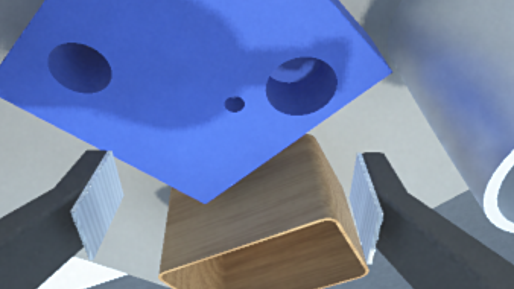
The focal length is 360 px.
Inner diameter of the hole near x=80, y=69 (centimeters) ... 2.5
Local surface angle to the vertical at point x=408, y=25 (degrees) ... 3
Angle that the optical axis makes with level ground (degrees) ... 45
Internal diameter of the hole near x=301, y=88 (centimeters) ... 3.3
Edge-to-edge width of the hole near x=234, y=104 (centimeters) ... 1.0
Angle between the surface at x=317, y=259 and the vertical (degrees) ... 0
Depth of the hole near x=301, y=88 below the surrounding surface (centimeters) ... 2.8
